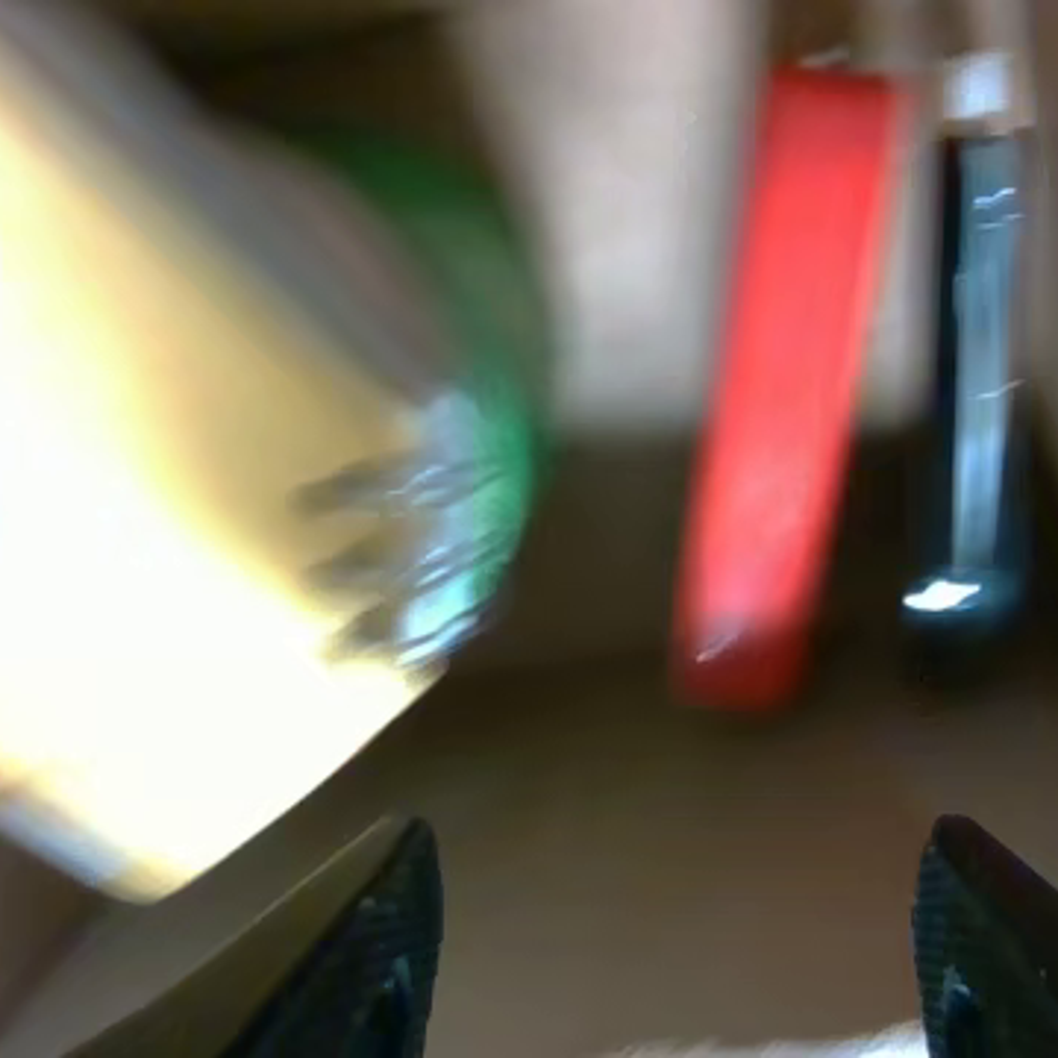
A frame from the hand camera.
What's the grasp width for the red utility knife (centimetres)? 2.1
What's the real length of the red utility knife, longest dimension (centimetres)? 10.7
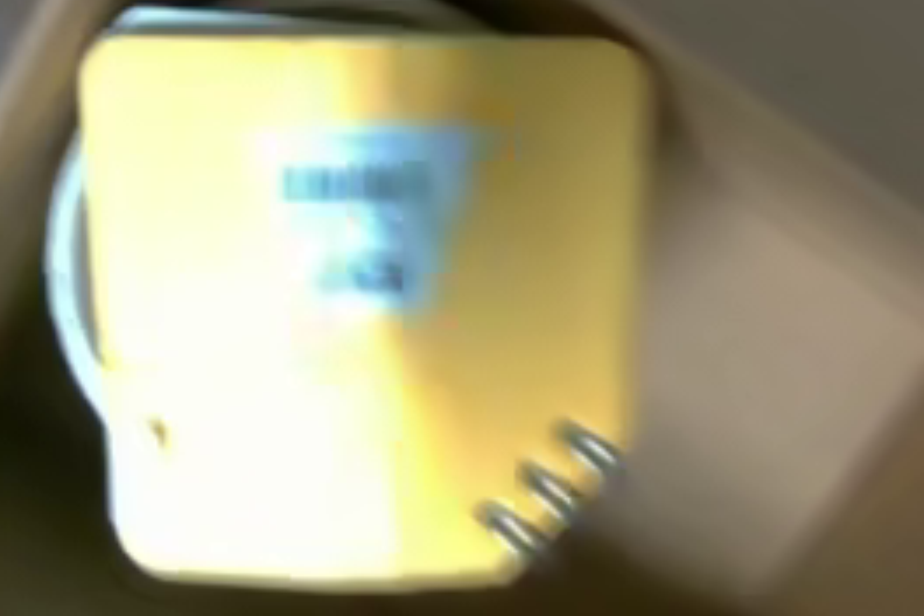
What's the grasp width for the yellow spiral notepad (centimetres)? 7.8
